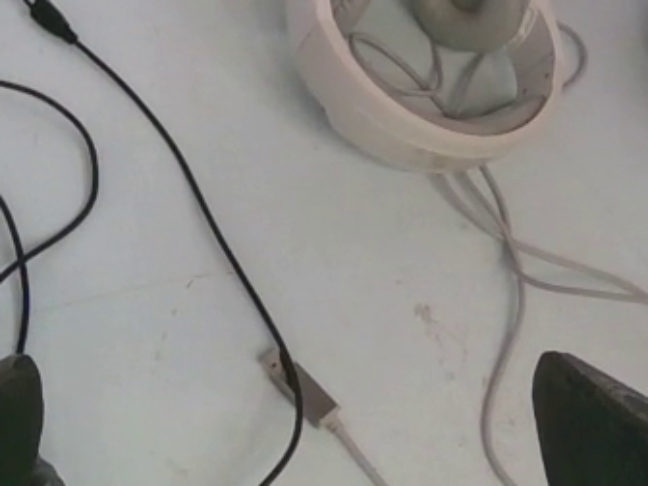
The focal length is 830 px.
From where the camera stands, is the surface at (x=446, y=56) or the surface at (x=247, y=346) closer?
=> Should be the surface at (x=247, y=346).
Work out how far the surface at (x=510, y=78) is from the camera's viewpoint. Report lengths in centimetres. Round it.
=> Roughly 60cm from the viewpoint.
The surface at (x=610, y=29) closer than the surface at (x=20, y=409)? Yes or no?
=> no
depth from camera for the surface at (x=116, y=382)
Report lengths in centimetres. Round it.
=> Close to 42cm.
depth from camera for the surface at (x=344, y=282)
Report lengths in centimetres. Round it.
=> Its depth is about 49cm.
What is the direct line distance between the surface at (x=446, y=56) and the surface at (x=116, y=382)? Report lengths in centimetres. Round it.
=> Approximately 33cm.
